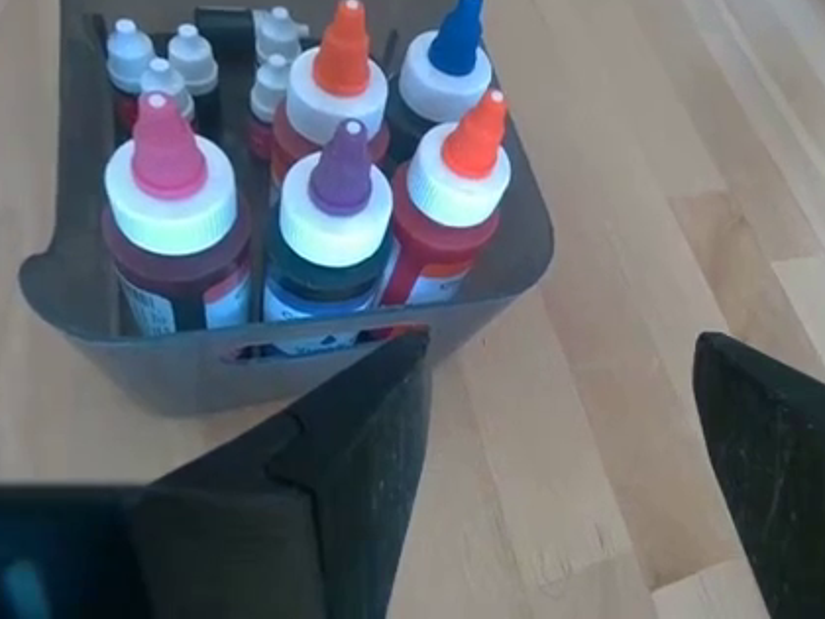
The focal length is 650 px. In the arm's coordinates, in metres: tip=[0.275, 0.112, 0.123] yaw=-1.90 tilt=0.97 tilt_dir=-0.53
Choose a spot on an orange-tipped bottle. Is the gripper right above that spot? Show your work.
Orange-tipped bottle: at (452, 183)
Going straight down, the gripper lands at: (420, 535)
Gap right in the image ≈ -0.017 m, ignoring height (the point only appears right of the landing spot because of the viewpoint)
Gap up in the image ≈ 0.059 m
Image right, in the arm's axes = (cos(yaw), sin(yaw)) = (cos(-1.90), sin(-1.90)) = (-0.323, -0.946)
Image up, in the arm's axes = (-sin(yaw), cos(yaw)) = (0.946, -0.323)
Move = gap right * image right + gap up * image up = -0.017 * (-0.323, -0.946) + 0.059 * (0.946, -0.323) = (0.061, -0.003) m
Goal = tip + move = (0.275, 0.112) + (0.061, -0.003) = (0.336, 0.109) m
Length of the move = sqrt(0.061^2 + (-0.003)^2) = 0.061 m
Lined up (within 0.02 m)? 0.061 >= 0.02, so no
